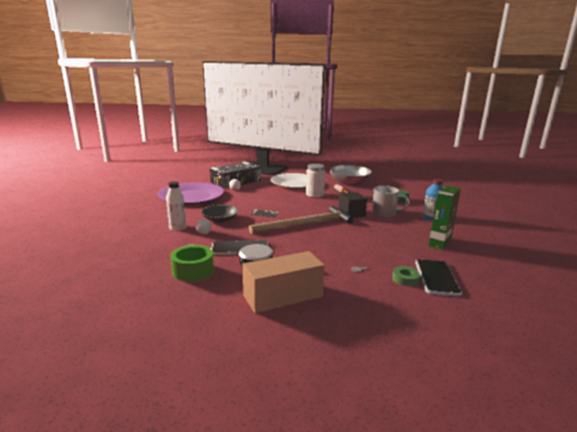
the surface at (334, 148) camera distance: 2.36 m.
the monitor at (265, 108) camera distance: 1.79 m.
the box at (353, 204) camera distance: 1.30 m.
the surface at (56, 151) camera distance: 2.17 m.
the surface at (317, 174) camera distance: 1.47 m.
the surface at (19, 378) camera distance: 0.64 m.
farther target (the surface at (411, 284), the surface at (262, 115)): The surface at (262, 115).
